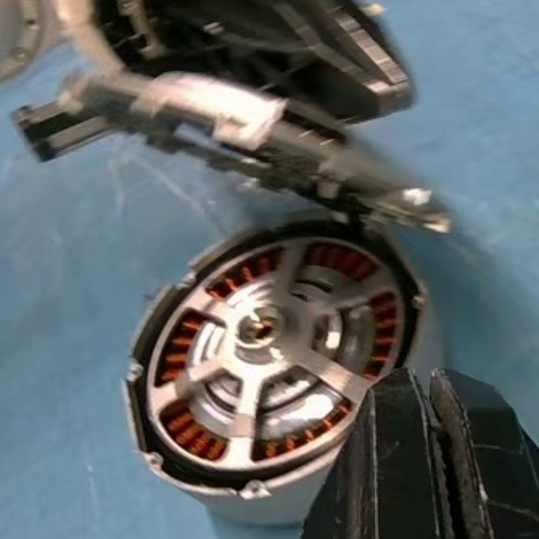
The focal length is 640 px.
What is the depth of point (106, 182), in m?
0.310
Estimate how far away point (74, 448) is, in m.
0.213
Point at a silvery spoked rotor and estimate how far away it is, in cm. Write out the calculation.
Location: (264, 364)
Endpoints: (178, 485), (347, 232)
Size in pixels = sqrt((347 - 178)**2 + (485 - 232)**2) = 304 px
Actual size ~ 8.4 cm
Depth = focal length * actual size / size in pixels = 640 * 8.4 / 304 = 17.7 cm
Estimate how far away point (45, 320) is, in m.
0.261
